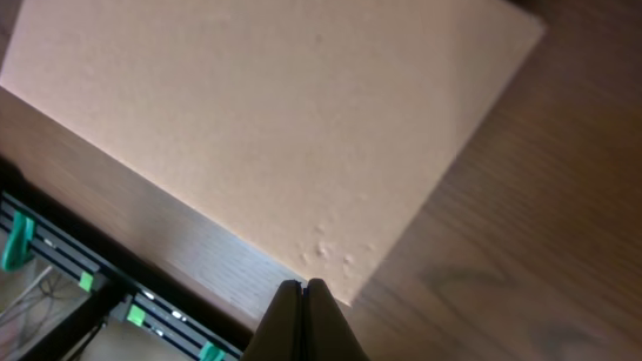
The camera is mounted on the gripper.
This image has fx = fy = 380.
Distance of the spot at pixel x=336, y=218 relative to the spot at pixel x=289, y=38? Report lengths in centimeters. 7.6 cm
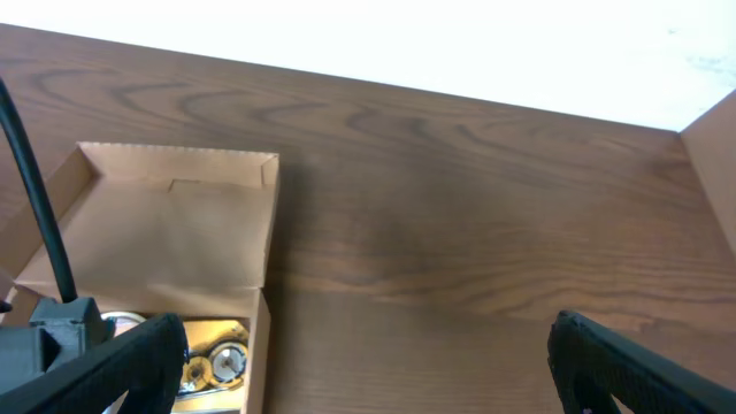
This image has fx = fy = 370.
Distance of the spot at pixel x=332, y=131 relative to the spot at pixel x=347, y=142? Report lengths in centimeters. 2.7 cm
